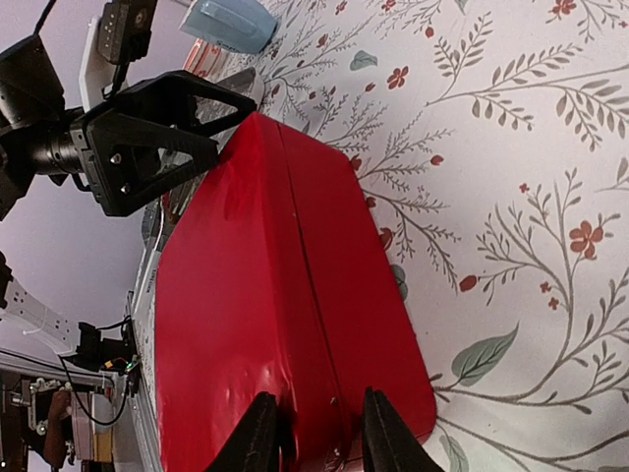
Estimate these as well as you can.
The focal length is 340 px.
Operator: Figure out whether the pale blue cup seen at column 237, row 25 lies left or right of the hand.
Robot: Left
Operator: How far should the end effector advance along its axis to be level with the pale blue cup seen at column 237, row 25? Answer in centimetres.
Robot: 34.2 centimetres
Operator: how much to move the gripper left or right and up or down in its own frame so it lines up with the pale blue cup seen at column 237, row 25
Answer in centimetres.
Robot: 9.2 centimetres left, 16.7 centimetres up
